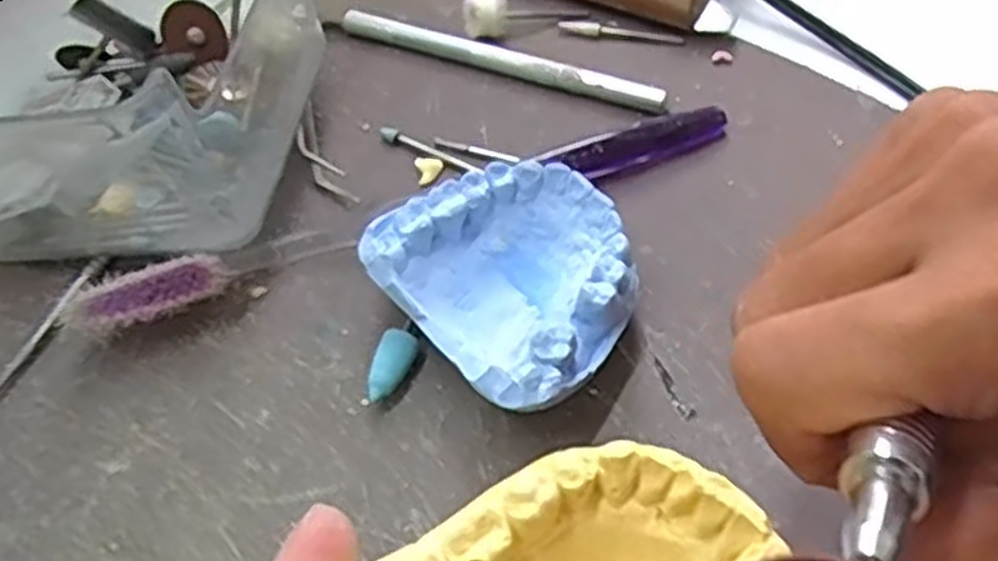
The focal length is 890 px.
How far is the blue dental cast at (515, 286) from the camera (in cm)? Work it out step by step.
Edge pixels: (411, 196), (587, 383)
Real size ≈ 6.8 cm
Size in pixels = √((587 − 411)² + (383 − 196)²) = 257 px
Distance = focal length × real size / size in pixels = 890 × 6.8 / 257 = 23.5 cm
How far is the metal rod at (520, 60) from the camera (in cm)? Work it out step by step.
Edge pixels: (341, 20), (666, 104)
Real size ≈ 11.2 cm
Size in pixels = √((666 − 341)² + (104 − 20)²) = 336 px
Distance = focal length × real size / size in pixels = 890 × 11.2 / 336 = 29.7 cm
